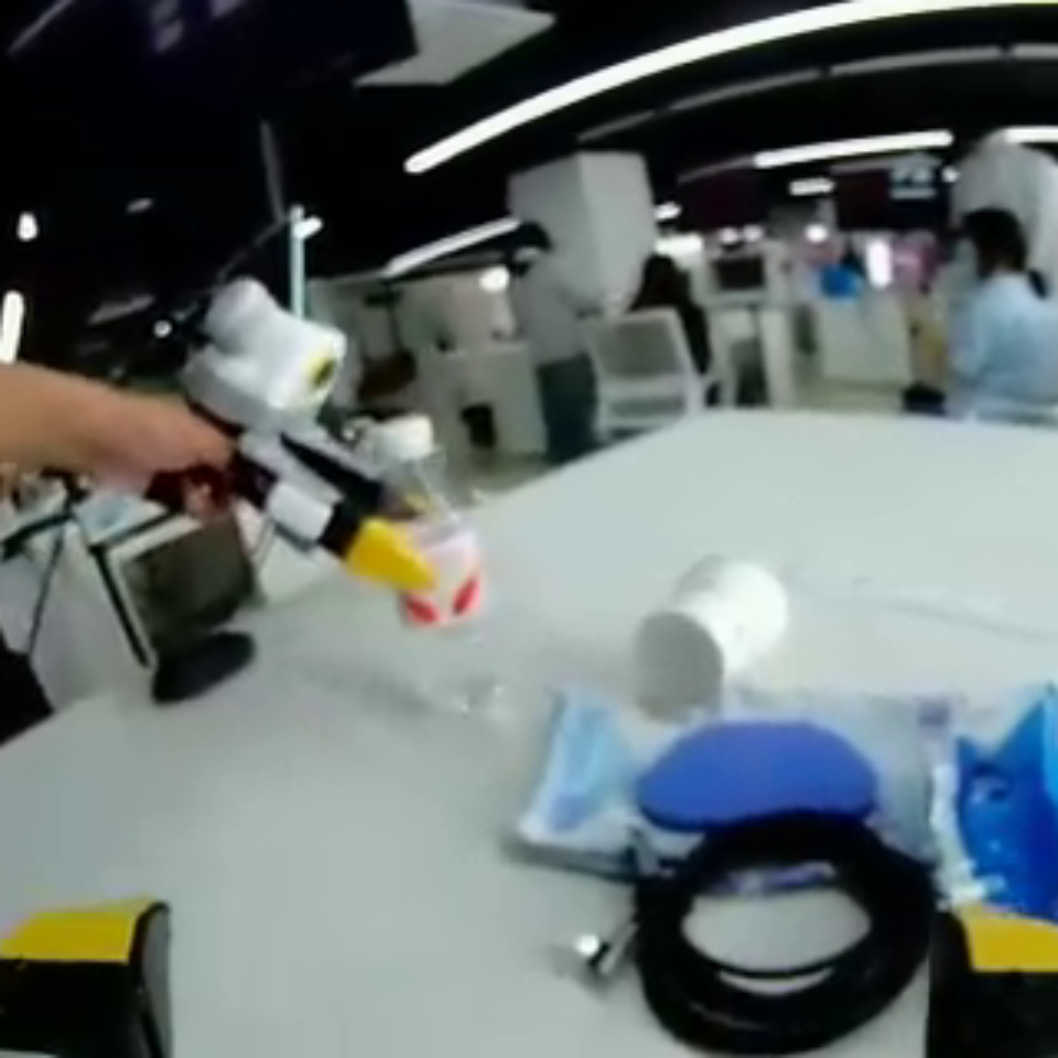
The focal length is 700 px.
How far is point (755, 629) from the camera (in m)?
0.354
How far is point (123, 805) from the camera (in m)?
0.389
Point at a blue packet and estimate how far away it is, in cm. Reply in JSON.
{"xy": [1053, 828], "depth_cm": 18.8}
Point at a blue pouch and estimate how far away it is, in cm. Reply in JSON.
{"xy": [755, 775], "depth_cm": 30.1}
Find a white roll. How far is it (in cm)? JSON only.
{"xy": [712, 629], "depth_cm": 33.0}
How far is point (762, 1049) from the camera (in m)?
0.183
